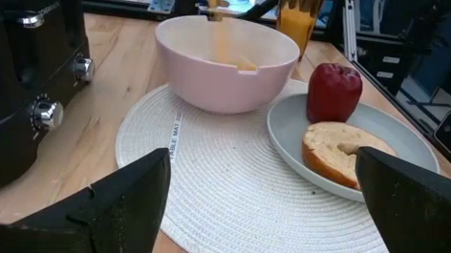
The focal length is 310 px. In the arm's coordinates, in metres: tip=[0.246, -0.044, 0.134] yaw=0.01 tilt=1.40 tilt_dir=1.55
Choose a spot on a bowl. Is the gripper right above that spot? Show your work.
Bowl: at (225, 90)
Going straight down, the gripper lands: below the image
Gap right in the image ≈ -0.009 m
Gap up in the image ≈ 0.219 m
Image right, in the arm's axes = (cos(yaw), sin(yaw)) = (cos(0.01), sin(0.01)) = (1.000, 0.010)
Image up, in the arm's axes = (-sin(yaw), cos(yaw)) = (-0.010, 1.000)
Move = gap right * image right + gap up * image up = -0.009 * (1.000, 0.010) + 0.219 * (-0.010, 1.000) = (-0.011, 0.219) m
New position = tip + move = (0.246, -0.044) + (-0.011, 0.219) = (0.235, 0.175) m
Distance to move = sqrt((-0.011)^2 + 0.219^2) = 0.219 m
Lined up (within 0.02 m)? 0.219 >= 0.02, so no
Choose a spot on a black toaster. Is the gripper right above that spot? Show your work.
Black toaster: at (10, 68)
Going straight down, the gripper lands: below the image
Gap right in the image ≈ -0.181 m
Gap up in the image ≈ 0.136 m
Image right, in the arm's axes = (cos(yaw), sin(yaw)) = (cos(0.01), sin(0.01)) = (1.000, 0.010)
Image up, in the arm's axes = (-sin(yaw), cos(yaw)) = (-0.010, 1.000)
Move = gap right * image right + gap up * image up = -0.181 * (1.000, 0.010) + 0.136 * (-0.010, 1.000) = (-0.182, 0.134) m
New position = tip + move = (0.246, -0.044) + (-0.182, 0.134) = (0.064, 0.090) m
Distance to move = sqrt((-0.182)^2 + 0.134^2) = 0.226 m
Lined up (within 0.02 m)? 0.226 >= 0.02, so no
